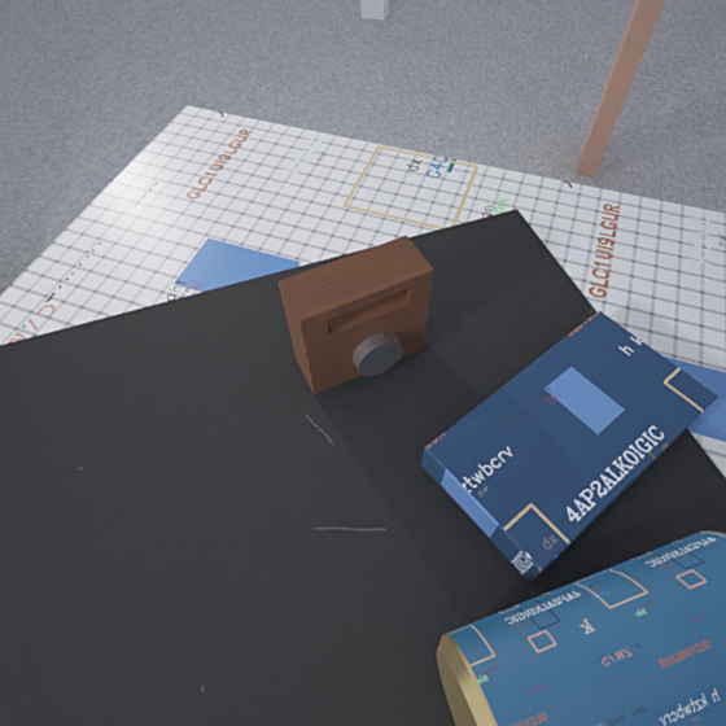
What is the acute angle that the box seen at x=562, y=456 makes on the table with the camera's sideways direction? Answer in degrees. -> 39°
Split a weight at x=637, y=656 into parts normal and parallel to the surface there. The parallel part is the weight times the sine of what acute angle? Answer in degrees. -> 8°
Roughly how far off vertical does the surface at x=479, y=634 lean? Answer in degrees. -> 31°
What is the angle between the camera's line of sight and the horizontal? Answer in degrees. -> 56°
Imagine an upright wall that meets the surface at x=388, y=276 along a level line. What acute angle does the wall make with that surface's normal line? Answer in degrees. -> 0°
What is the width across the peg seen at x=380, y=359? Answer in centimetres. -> 2.7 cm
